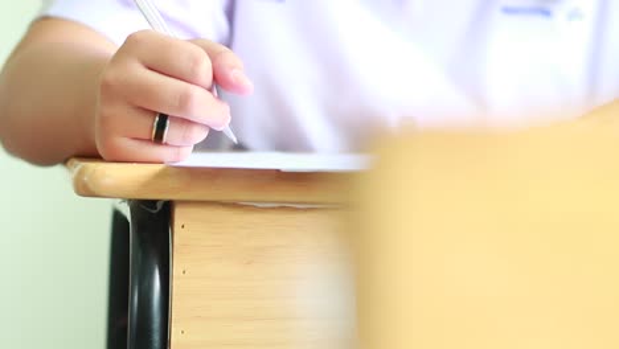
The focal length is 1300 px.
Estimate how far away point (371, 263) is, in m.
0.58
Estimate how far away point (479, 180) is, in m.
0.58
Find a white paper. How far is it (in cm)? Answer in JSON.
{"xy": [278, 160], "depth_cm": 83.9}
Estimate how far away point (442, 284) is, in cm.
58.2
